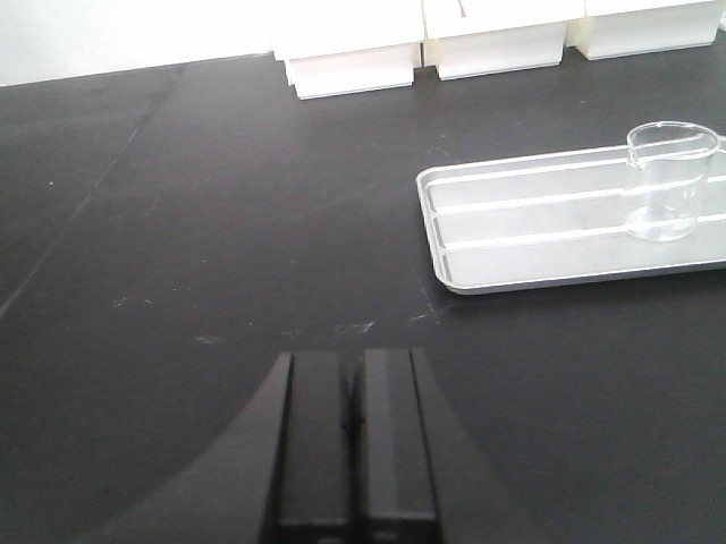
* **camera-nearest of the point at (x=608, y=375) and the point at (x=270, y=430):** point at (x=270, y=430)
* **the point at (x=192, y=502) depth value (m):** 0.070
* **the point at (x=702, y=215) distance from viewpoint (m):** 0.370
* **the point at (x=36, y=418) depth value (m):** 0.305
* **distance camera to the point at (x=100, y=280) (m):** 0.404
